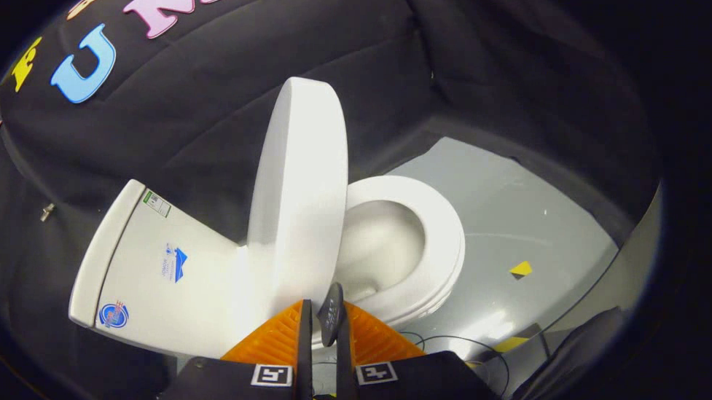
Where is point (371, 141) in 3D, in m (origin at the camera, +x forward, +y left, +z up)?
(1.059, -0.076, 0.308)

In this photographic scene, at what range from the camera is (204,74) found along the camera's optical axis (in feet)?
1.770

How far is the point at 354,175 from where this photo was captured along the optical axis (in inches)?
45.77

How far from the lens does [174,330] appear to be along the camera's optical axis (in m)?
0.246

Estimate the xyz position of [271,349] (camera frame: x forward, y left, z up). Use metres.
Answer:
(0.080, 0.035, -0.078)

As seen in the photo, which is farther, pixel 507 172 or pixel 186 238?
pixel 507 172

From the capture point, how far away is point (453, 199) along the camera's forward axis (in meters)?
0.923

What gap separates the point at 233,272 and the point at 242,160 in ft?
1.835

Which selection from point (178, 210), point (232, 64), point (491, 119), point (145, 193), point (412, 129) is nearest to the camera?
point (145, 193)

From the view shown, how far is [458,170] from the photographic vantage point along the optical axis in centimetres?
99.2

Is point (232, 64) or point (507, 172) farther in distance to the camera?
point (507, 172)

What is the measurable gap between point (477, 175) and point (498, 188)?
120 mm

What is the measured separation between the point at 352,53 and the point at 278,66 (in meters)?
0.286

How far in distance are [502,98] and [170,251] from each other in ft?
3.892

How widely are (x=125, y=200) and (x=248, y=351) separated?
469mm

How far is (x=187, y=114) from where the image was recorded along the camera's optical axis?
60.3 cm

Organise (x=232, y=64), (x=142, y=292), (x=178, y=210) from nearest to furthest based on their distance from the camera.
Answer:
1. (x=142, y=292)
2. (x=178, y=210)
3. (x=232, y=64)

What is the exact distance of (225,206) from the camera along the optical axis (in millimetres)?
954

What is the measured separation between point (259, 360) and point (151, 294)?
14.62 inches

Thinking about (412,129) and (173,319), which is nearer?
(173,319)

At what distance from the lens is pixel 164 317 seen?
24.6 centimetres

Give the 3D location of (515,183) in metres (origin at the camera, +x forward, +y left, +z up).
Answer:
(0.830, -0.695, 0.080)

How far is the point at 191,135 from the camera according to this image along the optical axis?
66.5 centimetres
